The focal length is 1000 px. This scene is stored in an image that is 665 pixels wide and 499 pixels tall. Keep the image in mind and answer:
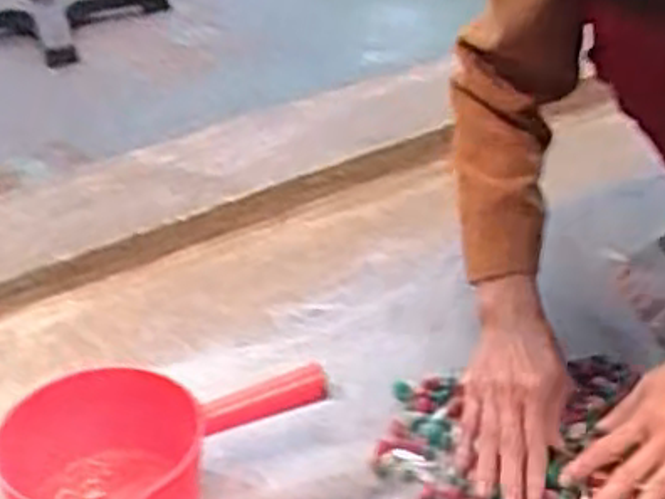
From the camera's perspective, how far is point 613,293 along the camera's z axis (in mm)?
959

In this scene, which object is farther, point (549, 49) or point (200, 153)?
point (200, 153)

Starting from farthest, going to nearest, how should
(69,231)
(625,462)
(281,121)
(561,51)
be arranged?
(281,121) > (69,231) > (561,51) > (625,462)

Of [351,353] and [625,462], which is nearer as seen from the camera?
[625,462]

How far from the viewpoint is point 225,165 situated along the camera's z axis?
140.2 cm

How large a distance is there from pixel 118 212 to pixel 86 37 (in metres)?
1.354

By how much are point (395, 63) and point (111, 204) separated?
1.035 metres

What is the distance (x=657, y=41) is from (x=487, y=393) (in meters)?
0.298

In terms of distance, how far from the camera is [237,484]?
0.789 m

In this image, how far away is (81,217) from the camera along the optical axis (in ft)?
4.358

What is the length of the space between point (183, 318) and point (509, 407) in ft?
1.757

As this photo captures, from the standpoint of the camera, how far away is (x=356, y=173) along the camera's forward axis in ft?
4.824

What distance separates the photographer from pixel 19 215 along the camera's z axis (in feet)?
4.352

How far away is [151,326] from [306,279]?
20.0 centimetres

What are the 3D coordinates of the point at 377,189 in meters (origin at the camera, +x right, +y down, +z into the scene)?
(0.064, -0.087, 1.441)

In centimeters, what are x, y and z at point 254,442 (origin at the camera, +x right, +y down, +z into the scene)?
(-6.5, 15.9, 82.7)

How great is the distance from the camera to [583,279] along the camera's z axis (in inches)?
37.54

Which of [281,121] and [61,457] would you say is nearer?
[61,457]

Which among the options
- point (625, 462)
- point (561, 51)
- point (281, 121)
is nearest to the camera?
point (625, 462)

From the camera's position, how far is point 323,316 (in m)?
0.929

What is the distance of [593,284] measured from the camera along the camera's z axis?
95.2 centimetres

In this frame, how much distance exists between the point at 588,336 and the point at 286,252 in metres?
0.485

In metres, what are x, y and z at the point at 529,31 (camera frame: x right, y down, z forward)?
(0.158, -0.175, 0.803)
